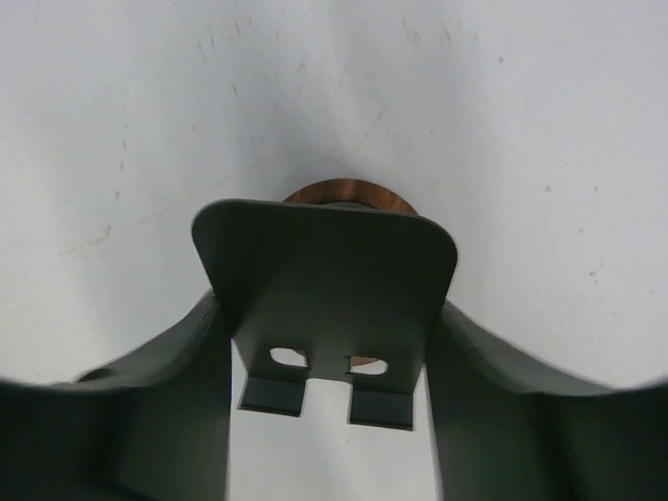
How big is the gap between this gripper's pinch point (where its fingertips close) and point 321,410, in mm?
96

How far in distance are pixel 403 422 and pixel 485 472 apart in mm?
75

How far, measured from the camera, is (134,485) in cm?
7.0

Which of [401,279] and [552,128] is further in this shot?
[552,128]

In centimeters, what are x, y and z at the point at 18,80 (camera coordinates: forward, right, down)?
(21.0, -16.7, -9.0)

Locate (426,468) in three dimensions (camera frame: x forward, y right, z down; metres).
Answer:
(0.218, 0.047, 0.115)

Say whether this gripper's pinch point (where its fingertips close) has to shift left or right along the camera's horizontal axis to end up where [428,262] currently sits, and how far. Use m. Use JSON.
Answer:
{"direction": "right", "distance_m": 0.025}

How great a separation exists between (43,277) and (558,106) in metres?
0.283

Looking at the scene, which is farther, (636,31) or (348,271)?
(636,31)

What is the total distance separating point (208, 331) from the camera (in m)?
0.106

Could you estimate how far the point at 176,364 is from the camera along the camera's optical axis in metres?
0.083

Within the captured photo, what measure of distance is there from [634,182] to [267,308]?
192 mm

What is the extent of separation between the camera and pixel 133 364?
0.270 feet

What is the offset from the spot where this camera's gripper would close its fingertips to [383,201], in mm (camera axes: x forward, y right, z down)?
(52, 23, -42)

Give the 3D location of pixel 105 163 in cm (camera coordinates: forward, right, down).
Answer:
(21.2, -12.2, -4.7)

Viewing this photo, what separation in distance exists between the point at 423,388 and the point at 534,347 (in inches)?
2.43

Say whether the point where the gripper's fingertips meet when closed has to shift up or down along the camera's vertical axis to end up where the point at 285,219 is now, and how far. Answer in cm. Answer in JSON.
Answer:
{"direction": "up", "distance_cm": 2.6}

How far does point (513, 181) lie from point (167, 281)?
0.610ft

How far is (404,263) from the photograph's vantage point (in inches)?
4.33

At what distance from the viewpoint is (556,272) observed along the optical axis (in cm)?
20.7

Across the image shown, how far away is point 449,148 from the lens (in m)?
0.204

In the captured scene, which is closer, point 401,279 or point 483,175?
point 401,279

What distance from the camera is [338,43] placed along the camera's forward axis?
203 mm

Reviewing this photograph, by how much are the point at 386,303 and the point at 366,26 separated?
0.150 meters

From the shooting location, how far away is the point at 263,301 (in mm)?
128
